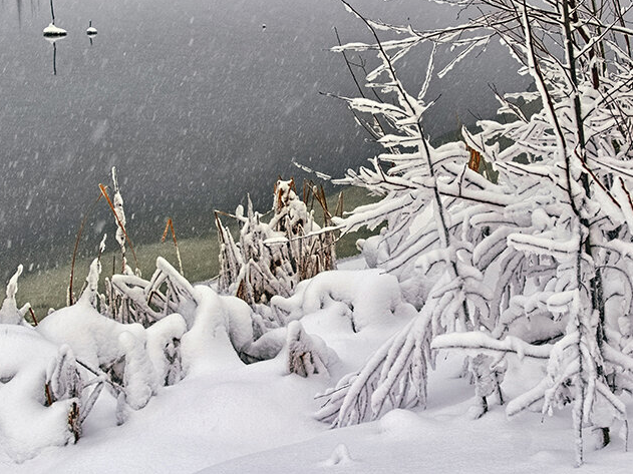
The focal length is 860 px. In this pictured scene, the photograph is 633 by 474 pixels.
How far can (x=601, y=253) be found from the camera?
2.34 metres

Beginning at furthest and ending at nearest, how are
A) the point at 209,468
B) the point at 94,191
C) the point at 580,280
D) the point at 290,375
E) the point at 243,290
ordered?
the point at 94,191, the point at 243,290, the point at 290,375, the point at 209,468, the point at 580,280

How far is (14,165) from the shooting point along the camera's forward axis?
11161 millimetres

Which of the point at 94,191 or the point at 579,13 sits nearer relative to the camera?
the point at 579,13

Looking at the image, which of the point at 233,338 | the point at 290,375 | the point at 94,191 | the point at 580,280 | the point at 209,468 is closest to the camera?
the point at 580,280

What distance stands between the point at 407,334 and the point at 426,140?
2.11 feet

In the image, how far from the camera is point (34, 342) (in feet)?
11.5

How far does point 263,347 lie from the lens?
14.5ft

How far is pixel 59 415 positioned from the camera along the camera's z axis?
124 inches

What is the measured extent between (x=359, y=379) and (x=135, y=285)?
2804 millimetres

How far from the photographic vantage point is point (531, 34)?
1.94m

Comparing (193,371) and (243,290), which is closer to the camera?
(193,371)

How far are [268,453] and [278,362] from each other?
3.68ft

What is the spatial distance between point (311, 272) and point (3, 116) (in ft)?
30.2

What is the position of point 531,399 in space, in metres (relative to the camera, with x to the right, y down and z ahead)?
(0.54, 0.40, 2.14)

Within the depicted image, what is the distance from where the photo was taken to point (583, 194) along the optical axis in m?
2.27

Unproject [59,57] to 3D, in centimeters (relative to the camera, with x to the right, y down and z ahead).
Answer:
(-547, -385, 1861)

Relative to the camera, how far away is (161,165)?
441 inches

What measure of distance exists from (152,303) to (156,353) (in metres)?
1.72

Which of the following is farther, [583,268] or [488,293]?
[488,293]

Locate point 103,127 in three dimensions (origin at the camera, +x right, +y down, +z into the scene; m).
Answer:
(-3.20, -1.66, 13.17)

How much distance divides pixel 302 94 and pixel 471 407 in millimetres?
12734

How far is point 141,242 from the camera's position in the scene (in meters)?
8.47
